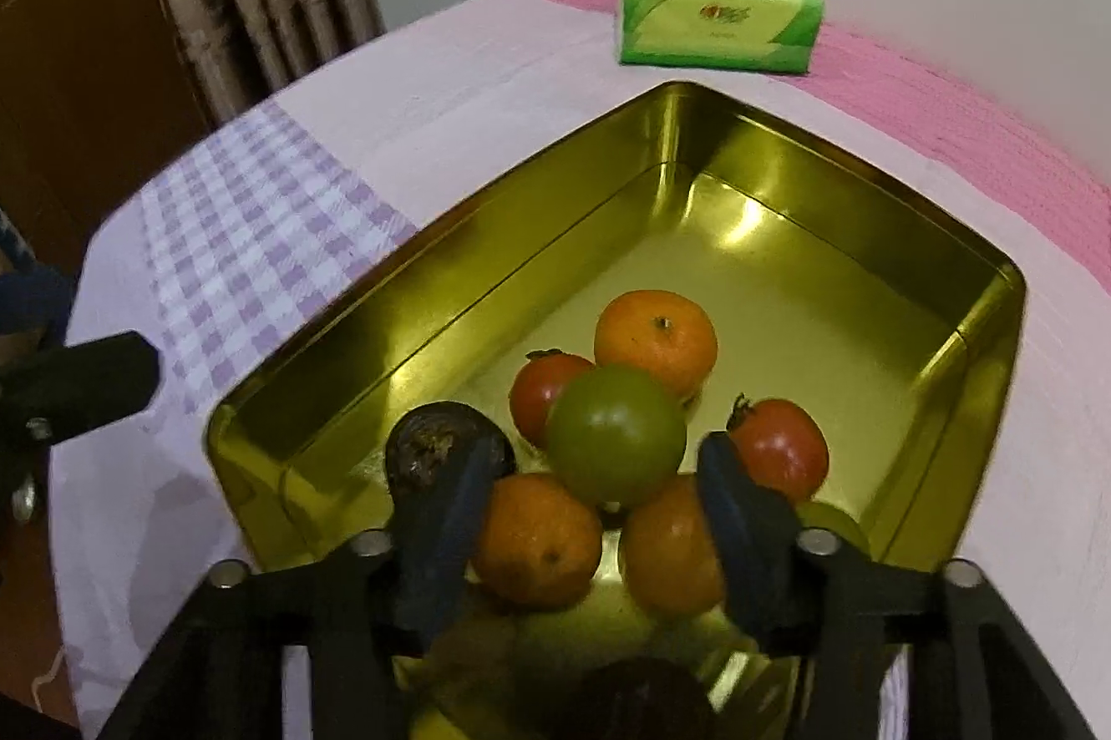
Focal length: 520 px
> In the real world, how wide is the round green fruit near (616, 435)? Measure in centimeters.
Maybe 3.4 centimeters.
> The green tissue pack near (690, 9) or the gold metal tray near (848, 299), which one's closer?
The gold metal tray, I think.
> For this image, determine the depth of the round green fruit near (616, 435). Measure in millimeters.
I'd say 118 millimeters.
